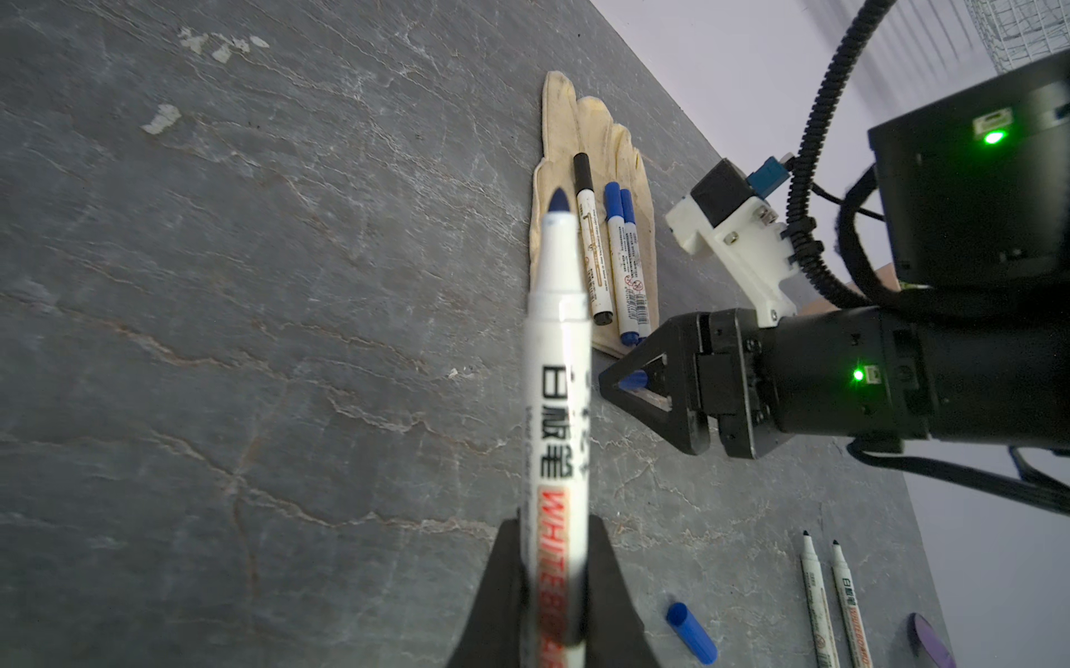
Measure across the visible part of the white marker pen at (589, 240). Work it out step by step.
Physical size ≈ 13.6 cm
Opposite edges: (575, 154), (604, 324)
Size in the image = √((604 - 575)² + (324 - 154)²) = 172 px
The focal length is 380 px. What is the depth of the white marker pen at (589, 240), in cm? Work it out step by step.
Depth = focal length · physical size / size in the image = 380 · 13.6 / 172 = 30.0 cm
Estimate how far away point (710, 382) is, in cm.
18.2
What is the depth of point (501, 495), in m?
0.195
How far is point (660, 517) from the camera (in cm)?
25.7
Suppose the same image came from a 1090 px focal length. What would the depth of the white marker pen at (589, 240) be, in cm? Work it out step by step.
Depth = focal length · physical size / size in the image = 1090 · 13.6 / 172 = 86.2 cm
